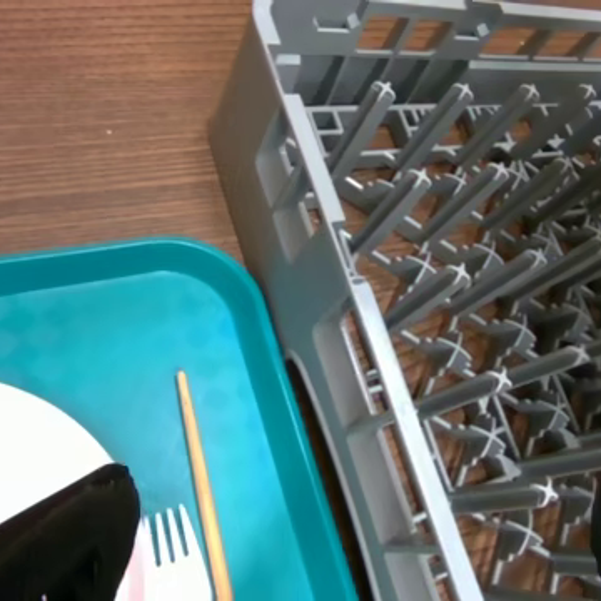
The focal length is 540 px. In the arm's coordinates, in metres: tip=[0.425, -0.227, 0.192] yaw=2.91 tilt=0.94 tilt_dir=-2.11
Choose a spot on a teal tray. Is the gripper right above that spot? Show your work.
Teal tray: pixel (77, 324)
Where the gripper would land: (208, 524)
Gap right in the picture ≈ -0.074 m
Gap up in the picture ≈ 0.090 m
Picture right, in the arm's axes = (cos(yaw), sin(yaw)) = (cos(2.91), sin(2.91)) = (-0.973, 0.230)
Picture up, in the arm's axes = (-sin(yaw), cos(yaw)) = (-0.230, -0.973)
Move = gap right × picture right + gap up × picture up = -0.074 × (-0.973, 0.230) + 0.090 × (-0.230, -0.973) = (0.051, -0.105) m
Target = tip + move = (0.425, -0.227) + (0.051, -0.105) = (0.476, -0.332) m
Length of the move = √(0.051² + (-0.105)²) = 0.117 m
Lined up (within 0.02 m)? 0.117 ≥ 0.02, so no
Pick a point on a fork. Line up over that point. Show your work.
Fork: pixel (174, 575)
Where the gripper would land: (208, 524)
Gap right in the picture ≈ -0.012 m
Gap up in the picture ≈ -0.021 m
Picture right, in the arm's axes = (cos(yaw), sin(yaw)) = (cos(2.91), sin(2.91)) = (-0.973, 0.230)
Picture up, in the arm's axes = (-sin(yaw), cos(yaw)) = (-0.230, -0.973)
Move = gap right × picture right + gap up × picture up = -0.012 × (-0.973, 0.230) + (-0.021) × (-0.230, -0.973) = (0.017, 0.018) m
Target = tip + move = (0.425, -0.227) + (0.017, 0.018) = (0.442, -0.209) m
Length of the move = √(0.017² + 0.018²) = 0.025 m
Lined up already (within 0.02 m)? 0.025 ≥ 0.02, so no
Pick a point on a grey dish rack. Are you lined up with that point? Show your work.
Grey dish rack: pixel (523, 334)
Where the gripper would land: (208, 524)
Gap right in the picture ≈ 0.170 m
Gap up in the picture ≈ 0.111 m
Picture right, in the arm's axes = (cos(yaw), sin(yaw)) = (cos(2.91), sin(2.91)) = (-0.973, 0.230)
Picture up, in the arm's axes = (-sin(yaw), cos(yaw)) = (-0.230, -0.973)
Move = gap right × picture right + gap up × picture up = 0.170 × (-0.973, 0.230) + 0.111 × (-0.230, -0.973) = (-0.191, -0.069) m
Target = tip + move = (0.425, -0.227) + (-0.191, -0.069) = (0.234, -0.296) m
Length of the move = √((-0.191)² + (-0.069)²) = 0.203 m
Lined up (within 0.02 m)? 0.203 ≥ 0.02, so no
